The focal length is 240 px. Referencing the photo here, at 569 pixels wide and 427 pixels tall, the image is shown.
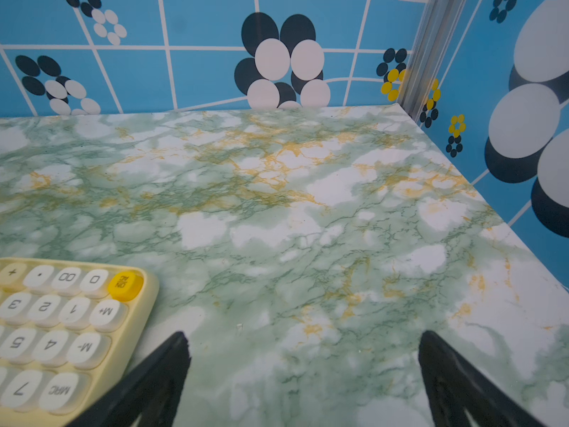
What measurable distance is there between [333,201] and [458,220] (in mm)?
129

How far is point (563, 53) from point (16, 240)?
53.3 centimetres

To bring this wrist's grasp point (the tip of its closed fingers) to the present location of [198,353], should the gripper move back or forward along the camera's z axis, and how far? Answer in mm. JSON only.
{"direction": "forward", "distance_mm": 67}

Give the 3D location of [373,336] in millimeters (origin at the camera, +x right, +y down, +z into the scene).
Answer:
(64, 81, 167)

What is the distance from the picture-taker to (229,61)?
37.2 cm

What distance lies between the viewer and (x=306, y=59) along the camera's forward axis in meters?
0.38

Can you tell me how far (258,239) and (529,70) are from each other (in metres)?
0.34

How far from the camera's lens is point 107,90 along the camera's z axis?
1.251 feet

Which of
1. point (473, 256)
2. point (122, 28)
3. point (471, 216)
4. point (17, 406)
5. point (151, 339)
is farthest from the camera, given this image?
point (122, 28)

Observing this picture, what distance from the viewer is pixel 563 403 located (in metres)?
0.14

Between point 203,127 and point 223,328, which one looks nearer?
point 223,328

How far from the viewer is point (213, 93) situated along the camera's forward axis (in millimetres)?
399

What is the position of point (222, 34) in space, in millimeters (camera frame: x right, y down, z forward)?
(-88, -244, 348)

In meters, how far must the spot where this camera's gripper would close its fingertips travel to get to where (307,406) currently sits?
0.08

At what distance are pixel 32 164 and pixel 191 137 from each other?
16.8 cm

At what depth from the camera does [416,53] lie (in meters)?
0.38

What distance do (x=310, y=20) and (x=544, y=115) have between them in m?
0.31

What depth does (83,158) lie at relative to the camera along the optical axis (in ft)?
0.96

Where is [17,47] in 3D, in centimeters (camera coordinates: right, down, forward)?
(-34.9, -20.5, 33.7)

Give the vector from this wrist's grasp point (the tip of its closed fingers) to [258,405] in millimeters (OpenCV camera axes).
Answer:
(-20, 57, 49)

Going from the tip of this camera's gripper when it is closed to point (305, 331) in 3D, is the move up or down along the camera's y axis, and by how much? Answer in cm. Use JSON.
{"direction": "down", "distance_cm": 2.9}

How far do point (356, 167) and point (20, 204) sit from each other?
1.142 feet

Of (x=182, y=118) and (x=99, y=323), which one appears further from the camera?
(x=182, y=118)

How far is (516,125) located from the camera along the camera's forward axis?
10.42 inches

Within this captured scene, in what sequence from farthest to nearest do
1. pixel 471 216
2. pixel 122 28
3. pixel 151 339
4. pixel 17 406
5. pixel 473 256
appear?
pixel 122 28, pixel 471 216, pixel 473 256, pixel 151 339, pixel 17 406

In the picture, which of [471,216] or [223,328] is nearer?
[223,328]

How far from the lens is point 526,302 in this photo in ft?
0.59
